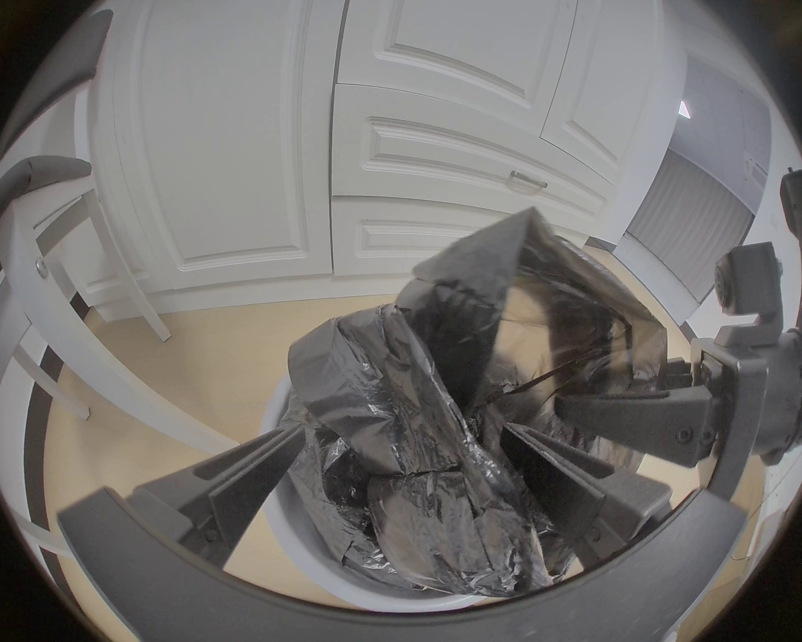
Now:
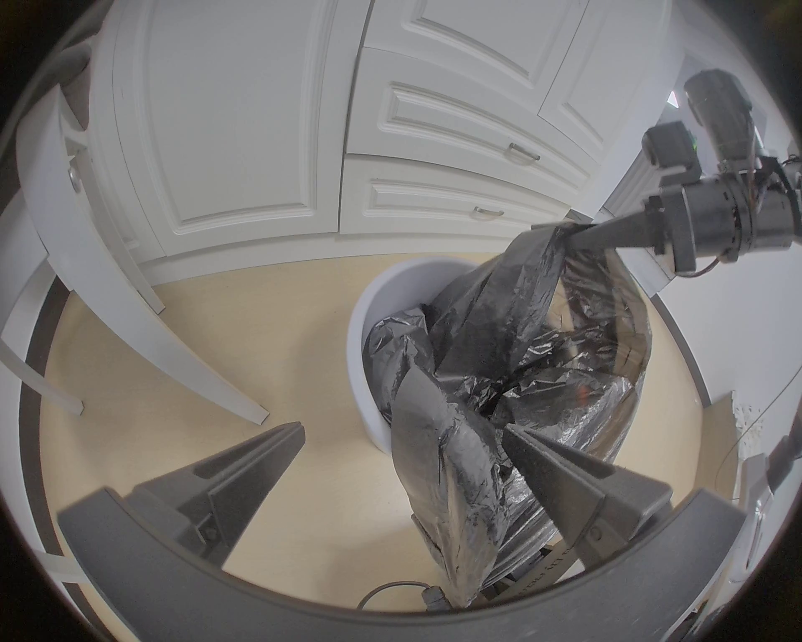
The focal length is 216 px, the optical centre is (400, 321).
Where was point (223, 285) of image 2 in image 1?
[224, 320]
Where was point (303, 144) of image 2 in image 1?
[289, 189]
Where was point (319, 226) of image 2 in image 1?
[314, 268]
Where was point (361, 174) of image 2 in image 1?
[351, 216]
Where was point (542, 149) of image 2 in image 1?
[549, 175]
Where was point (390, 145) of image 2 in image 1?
[377, 184]
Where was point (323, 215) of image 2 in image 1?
[316, 256]
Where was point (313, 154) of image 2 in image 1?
[299, 198]
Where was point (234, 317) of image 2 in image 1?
[229, 353]
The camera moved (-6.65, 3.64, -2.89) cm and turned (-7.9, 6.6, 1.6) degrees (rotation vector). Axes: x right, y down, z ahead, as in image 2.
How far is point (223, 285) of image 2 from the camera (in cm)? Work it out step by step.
Same point in image 1: (224, 320)
Lens distortion: too large to triangulate
Depth ≈ 41.3 cm
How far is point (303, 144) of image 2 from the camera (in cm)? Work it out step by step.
Same point in image 1: (289, 189)
Lens distortion: too large to triangulate
Depth ≈ 28.1 cm
